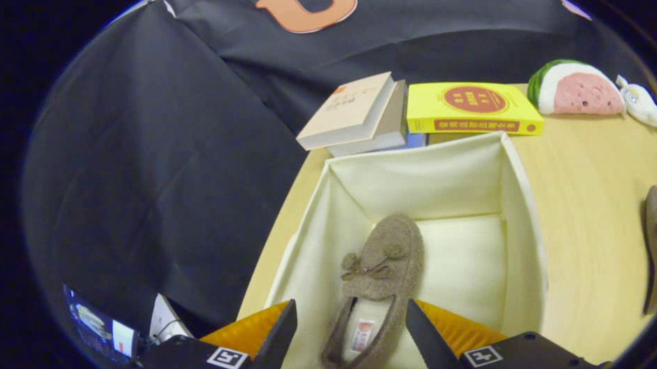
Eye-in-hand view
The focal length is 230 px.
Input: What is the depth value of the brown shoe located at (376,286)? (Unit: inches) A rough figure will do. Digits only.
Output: 8
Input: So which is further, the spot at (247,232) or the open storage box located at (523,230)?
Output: spot at (247,232)
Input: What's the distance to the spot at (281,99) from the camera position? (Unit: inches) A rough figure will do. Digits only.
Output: 35
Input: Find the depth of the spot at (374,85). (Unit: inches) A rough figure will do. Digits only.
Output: 20
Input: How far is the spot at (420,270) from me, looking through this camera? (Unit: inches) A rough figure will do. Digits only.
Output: 9
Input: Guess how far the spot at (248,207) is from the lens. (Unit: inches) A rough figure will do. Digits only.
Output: 35
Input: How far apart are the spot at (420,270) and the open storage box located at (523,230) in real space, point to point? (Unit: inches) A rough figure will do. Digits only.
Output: 5
